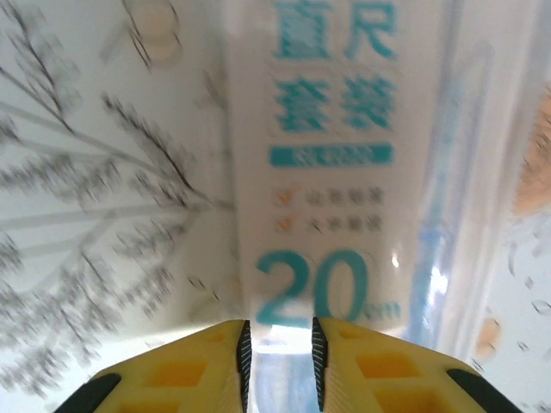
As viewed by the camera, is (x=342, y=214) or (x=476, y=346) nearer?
(x=342, y=214)

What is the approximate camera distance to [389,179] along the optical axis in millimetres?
89

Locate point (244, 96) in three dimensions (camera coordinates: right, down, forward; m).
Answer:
(-0.008, -0.026, 0.078)

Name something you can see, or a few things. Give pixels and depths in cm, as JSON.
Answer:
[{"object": "pack", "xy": [337, 171], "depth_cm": 8.6}]

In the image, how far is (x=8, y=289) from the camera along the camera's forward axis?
0.09m

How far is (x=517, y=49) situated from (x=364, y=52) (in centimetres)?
4.3

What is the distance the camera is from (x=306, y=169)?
85 mm

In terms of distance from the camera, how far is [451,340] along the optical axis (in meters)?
0.12

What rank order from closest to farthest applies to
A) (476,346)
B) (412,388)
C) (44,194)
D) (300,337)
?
(412,388) → (44,194) → (300,337) → (476,346)

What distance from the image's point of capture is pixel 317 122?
0.08 meters

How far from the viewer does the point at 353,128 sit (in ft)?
0.27

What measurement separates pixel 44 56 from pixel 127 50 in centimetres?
1.7

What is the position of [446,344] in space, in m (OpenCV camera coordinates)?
(0.060, 0.050, 0.119)

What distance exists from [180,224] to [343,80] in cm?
5.4

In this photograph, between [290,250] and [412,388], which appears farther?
[290,250]

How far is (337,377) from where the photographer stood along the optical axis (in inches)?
2.64

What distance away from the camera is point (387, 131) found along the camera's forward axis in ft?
0.28

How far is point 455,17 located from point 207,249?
0.09 metres
